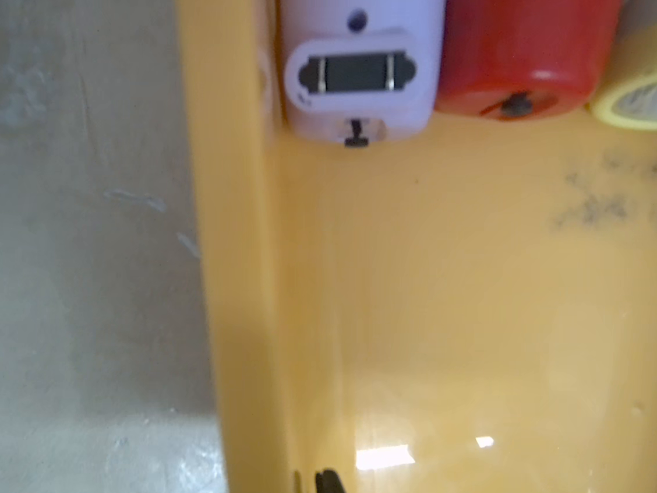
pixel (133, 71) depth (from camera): 10.5 cm.
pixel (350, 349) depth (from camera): 11.4 cm.
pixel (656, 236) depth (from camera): 12.6 cm.
